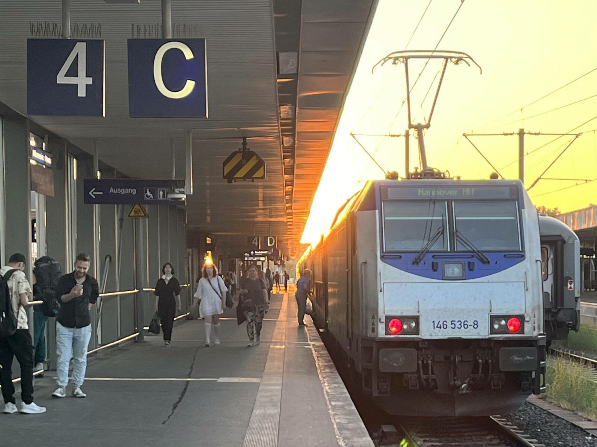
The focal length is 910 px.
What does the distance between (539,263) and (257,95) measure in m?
4.52

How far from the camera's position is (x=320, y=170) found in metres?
20.8

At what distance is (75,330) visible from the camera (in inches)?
413

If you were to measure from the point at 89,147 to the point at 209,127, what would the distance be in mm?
2973

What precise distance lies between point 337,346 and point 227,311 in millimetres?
19439

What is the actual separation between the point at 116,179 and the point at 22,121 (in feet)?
7.16

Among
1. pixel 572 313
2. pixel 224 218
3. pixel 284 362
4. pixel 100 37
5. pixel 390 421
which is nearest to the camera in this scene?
pixel 100 37

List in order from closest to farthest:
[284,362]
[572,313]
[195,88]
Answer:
[195,88] < [284,362] < [572,313]

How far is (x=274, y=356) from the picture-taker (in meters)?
16.0

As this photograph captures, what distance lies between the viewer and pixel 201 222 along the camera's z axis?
3813 cm

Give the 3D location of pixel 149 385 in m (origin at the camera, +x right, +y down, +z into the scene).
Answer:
(-1.91, 2.09, 11.75)

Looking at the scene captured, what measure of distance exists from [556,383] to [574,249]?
6683mm

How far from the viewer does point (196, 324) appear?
27.8 metres

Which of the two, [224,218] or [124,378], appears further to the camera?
[224,218]

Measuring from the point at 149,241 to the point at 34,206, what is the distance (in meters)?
9.85

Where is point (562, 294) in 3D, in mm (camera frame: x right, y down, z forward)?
(5555, 1486, 18724)

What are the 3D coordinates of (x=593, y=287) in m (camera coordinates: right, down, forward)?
(20.46, 4.46, 61.78)

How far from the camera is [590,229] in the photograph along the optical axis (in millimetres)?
43683

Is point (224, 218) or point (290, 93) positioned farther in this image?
point (224, 218)

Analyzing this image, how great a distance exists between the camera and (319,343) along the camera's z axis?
19.2 m

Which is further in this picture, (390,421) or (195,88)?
(390,421)

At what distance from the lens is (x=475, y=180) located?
10.7 meters

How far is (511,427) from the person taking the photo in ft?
34.3
